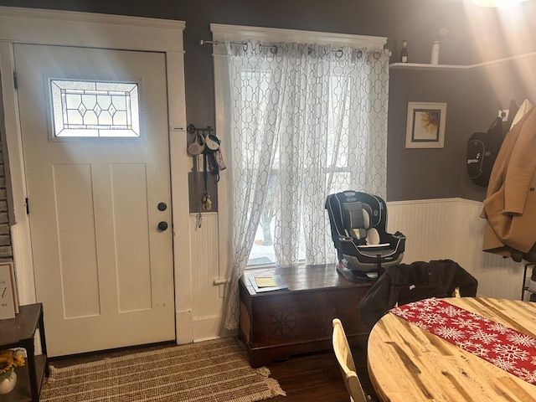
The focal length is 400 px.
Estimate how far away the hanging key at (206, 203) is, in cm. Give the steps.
Edges: (207, 193), (207, 211)
True span ~ 12.9 cm
Span in pixels = 211 - 193 = 18 px
Distance from the camera = focal length * true span / span in pixels = 400 * 12.9 / 18 = 286.7 cm
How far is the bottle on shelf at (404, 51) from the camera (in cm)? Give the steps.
Edges: (404, 40), (404, 63)
True span ~ 18.6 cm
Span in pixels = 63 - 40 = 23 px
Distance from the camera = focal length * true span / span in pixels = 400 * 18.6 / 23 = 323.5 cm
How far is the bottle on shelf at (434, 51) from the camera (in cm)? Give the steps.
Edges: (436, 40), (434, 65)
True span ~ 20.3 cm
Span in pixels = sqrt((436 - 434)**2 + (65 - 40)**2) = 25 px
Distance from the camera = focal length * true span / span in pixels = 400 * 20.3 / 25 = 324.8 cm
